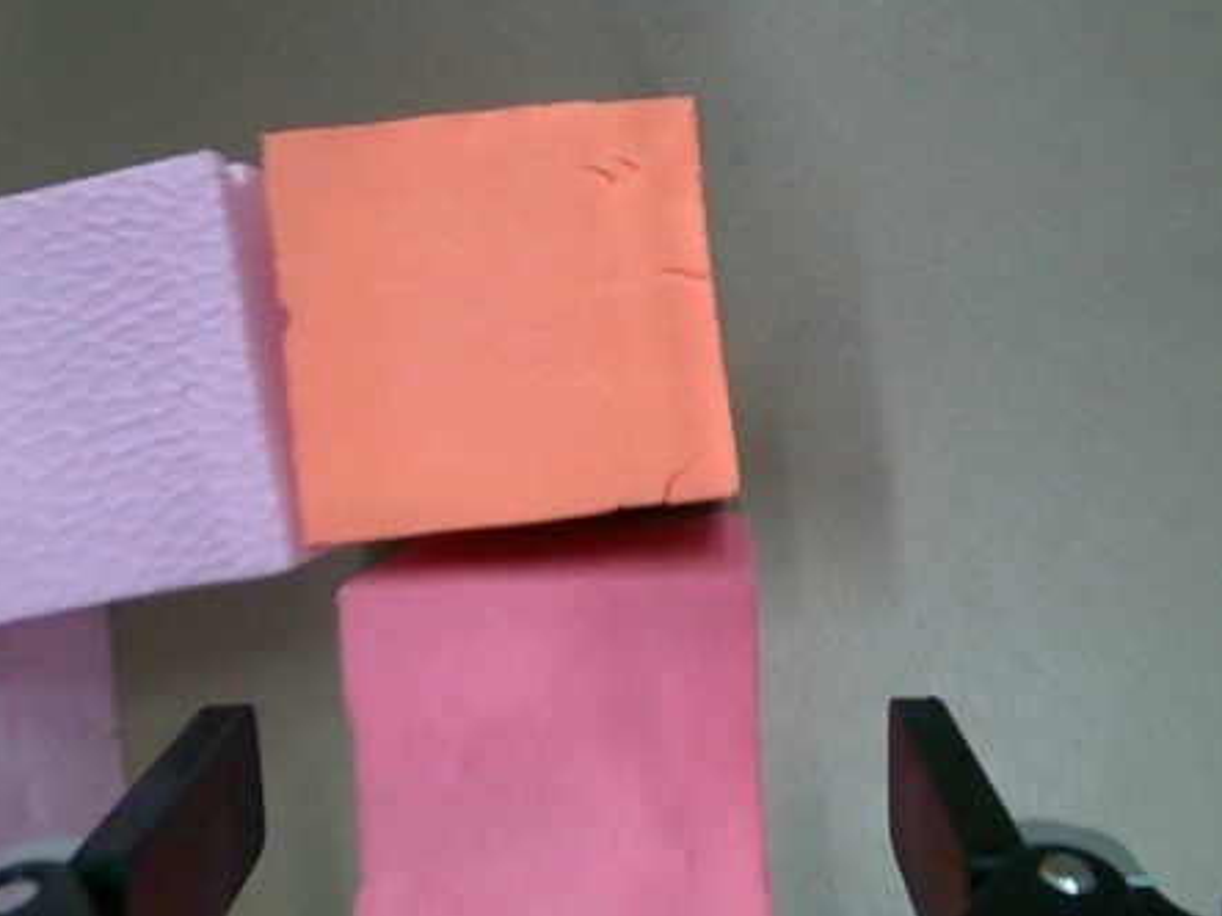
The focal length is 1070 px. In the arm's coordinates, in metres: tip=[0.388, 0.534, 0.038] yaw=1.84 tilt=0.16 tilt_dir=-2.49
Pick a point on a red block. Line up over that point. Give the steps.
Red block: pixel (558, 762)
Going straight down, the gripper lands at: (576, 713)
Gap right in the picture: about 0.000 m
Gap up in the picture: about 0.001 m
Picture right, in the arm's axes = (cos(yaw), sin(yaw)) = (cos(1.84), sin(1.84)) = (-0.266, 0.964)
Picture up, in the arm's axes = (-sin(yaw), cos(yaw)) = (-0.964, -0.266)
Move = gap right * picture right + gap up * picture up = 0.000 * (-0.266, 0.964) + 0.001 * (-0.964, -0.266) = (-0.001, 0.000) m
Goal = tip + move = (0.388, 0.534) + (-0.001, 0.000) = (0.387, 0.534) m
Length of the move = sqrt((-0.001)^2 + 0.000^2) = 0.001 m
Lined up already (within 0.02 m)? 0.001 < 0.02, so yes
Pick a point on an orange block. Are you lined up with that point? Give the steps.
Orange block: pixel (497, 321)
Going straight down, the gripper lands at: (576, 713)
Gap right in the picture: about -0.008 m
Gap up in the picture: about 0.060 m
Picture right, in the arm's axes = (cos(yaw), sin(yaw)) = (cos(1.84), sin(1.84)) = (-0.266, 0.964)
Picture up, in the arm's axes = (-sin(yaw), cos(yaw)) = (-0.964, -0.266)
Move = gap right * picture right + gap up * picture up = -0.008 * (-0.266, 0.964) + 0.060 * (-0.964, -0.266) = (-0.056, -0.024) m
Goal = tip + move = (0.388, 0.534) + (-0.056, -0.024) = (0.332, 0.510) m
Length of the move = sqrt((-0.056)^2 + (-0.024)^2) = 0.061 m
Lined up (within 0.02 m)? 0.061 >= 0.02, so no
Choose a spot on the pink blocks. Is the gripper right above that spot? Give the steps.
Pink blocks: pixel (62, 404)
Going straight down, the gripper lands at: (576, 713)
Gap right in the picture: about -0.069 m
Gap up in the picture: about 0.049 m
Picture right, in the arm's axes = (cos(yaw), sin(yaw)) = (cos(1.84), sin(1.84)) = (-0.266, 0.964)
Picture up, in the arm's axes = (-sin(yaw), cos(yaw)) = (-0.964, -0.266)
Move = gap right * picture right + gap up * picture up = -0.069 * (-0.266, 0.964) + 0.049 * (-0.964, -0.266) = (-0.029, -0.080) m
Goal = tip + move = (0.388, 0.534) + (-0.029, -0.080) = (0.359, 0.454) m
Length of the move = sqrt((-0.029)^2 + (-0.080)^2) = 0.085 m
Lined up (within 0.02 m)? 0.085 >= 0.02, so no
